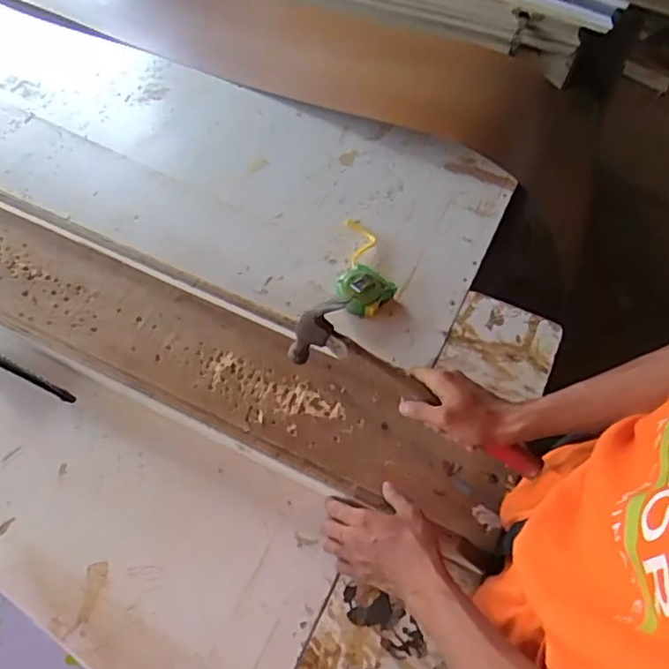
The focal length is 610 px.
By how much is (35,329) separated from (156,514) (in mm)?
306

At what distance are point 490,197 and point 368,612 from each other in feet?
2.20

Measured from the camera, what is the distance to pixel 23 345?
0.80 m

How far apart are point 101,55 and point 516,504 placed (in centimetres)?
113.8

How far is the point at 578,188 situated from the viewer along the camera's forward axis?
4.695ft

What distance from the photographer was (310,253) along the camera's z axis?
3.029 ft

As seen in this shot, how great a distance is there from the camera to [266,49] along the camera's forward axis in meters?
1.20

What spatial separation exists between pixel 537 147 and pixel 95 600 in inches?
46.44

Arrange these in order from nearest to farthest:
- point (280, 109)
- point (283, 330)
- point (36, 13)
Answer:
point (283, 330) → point (280, 109) → point (36, 13)

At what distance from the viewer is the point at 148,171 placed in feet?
3.35

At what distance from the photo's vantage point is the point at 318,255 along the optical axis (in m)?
0.92

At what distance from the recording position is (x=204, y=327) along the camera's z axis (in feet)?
2.71

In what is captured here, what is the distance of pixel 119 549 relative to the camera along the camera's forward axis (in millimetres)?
686

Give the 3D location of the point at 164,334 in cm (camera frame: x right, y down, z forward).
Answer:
(-23.0, 0.1, 81.8)

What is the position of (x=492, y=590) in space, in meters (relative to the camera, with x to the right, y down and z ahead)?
(0.152, 0.245, 0.579)

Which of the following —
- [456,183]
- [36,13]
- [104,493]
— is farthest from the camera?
[36,13]

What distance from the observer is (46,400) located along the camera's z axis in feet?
2.59

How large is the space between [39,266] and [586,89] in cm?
112.4

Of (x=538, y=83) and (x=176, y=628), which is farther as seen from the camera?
(x=538, y=83)

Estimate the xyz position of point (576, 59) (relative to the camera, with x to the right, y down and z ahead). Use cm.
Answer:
(49.1, -55.7, 122.7)

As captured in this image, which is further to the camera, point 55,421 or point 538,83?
point 538,83

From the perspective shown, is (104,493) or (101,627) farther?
(104,493)

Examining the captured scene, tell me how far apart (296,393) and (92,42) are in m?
0.93
